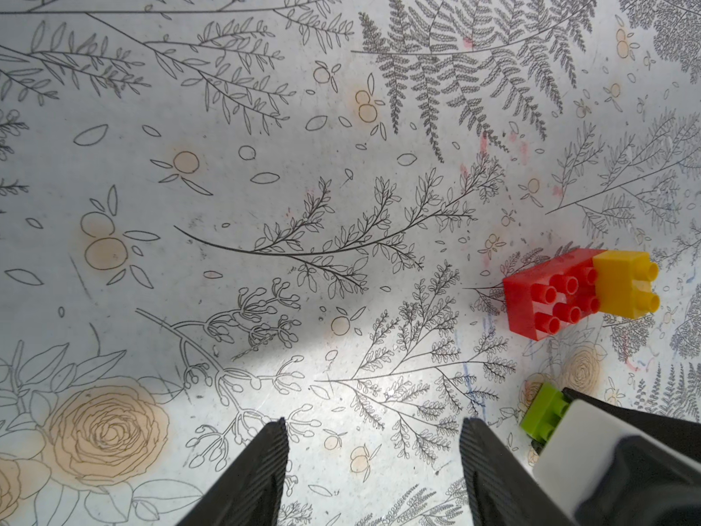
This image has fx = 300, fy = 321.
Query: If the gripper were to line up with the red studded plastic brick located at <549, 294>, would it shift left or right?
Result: Looks like right.
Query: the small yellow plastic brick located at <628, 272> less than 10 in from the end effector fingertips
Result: Yes.
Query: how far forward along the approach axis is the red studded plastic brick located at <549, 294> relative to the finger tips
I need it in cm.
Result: About 7.1 cm along the axis.
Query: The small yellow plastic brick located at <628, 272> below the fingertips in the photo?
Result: No.
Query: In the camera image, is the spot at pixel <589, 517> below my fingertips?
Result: Yes.
